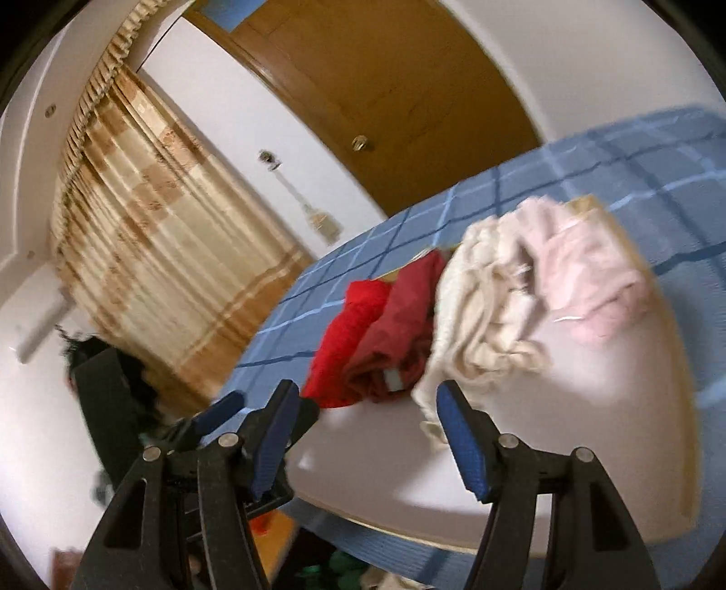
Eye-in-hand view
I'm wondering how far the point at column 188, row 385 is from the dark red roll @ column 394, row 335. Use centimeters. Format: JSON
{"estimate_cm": 248}
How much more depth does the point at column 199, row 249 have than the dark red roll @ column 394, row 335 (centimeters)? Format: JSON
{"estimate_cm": 113}
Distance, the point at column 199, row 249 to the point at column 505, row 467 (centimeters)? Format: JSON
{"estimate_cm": 165}
